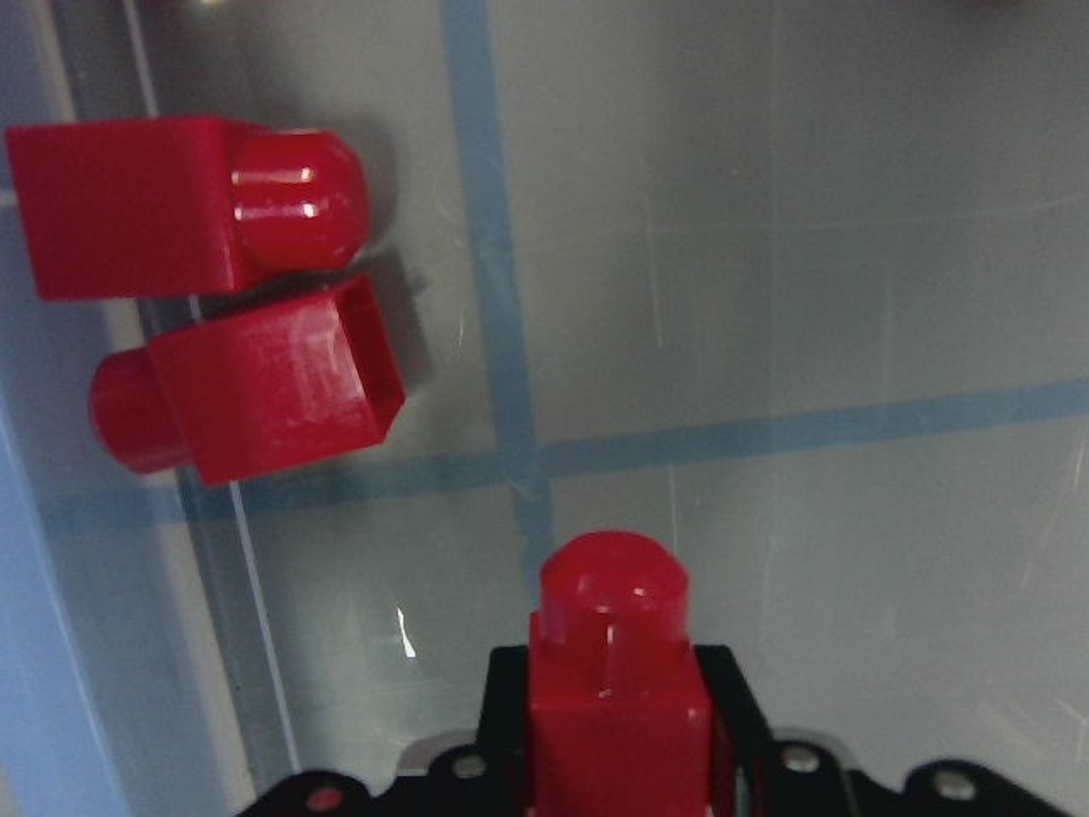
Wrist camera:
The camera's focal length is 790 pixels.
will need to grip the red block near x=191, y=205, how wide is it 3.1 cm
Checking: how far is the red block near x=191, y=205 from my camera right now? 14.1 cm
